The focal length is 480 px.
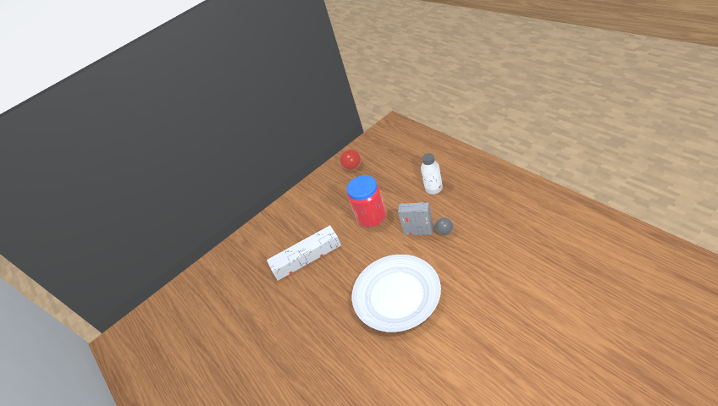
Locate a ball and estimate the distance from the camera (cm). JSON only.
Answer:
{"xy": [444, 226], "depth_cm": 112.4}

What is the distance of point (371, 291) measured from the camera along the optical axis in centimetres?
108.8

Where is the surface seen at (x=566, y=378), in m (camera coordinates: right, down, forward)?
(0.377, 0.318, 0.864)

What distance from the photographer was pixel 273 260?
3.880 ft

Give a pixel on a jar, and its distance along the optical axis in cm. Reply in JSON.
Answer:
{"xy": [366, 200], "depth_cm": 115.8}

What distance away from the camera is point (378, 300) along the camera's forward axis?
106.9 cm

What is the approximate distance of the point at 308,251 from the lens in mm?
1173

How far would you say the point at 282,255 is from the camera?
1.187m

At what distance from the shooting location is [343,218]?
4.183 ft

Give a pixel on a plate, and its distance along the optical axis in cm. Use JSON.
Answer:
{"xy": [396, 293], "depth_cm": 107.1}

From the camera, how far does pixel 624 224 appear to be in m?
1.053

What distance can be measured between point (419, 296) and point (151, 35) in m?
0.914

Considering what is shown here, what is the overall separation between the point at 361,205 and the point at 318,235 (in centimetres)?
13.6

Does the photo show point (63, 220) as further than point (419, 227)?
Yes

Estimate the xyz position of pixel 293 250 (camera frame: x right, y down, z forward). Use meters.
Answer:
(-0.163, 0.119, 1.187)

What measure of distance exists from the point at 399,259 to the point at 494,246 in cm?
22.1

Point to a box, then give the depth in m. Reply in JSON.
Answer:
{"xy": [303, 253], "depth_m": 1.173}

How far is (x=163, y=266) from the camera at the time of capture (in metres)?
1.507

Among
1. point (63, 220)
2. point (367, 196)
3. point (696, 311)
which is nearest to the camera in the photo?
point (696, 311)

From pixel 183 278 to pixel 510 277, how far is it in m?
0.829

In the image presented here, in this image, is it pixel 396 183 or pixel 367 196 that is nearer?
pixel 367 196
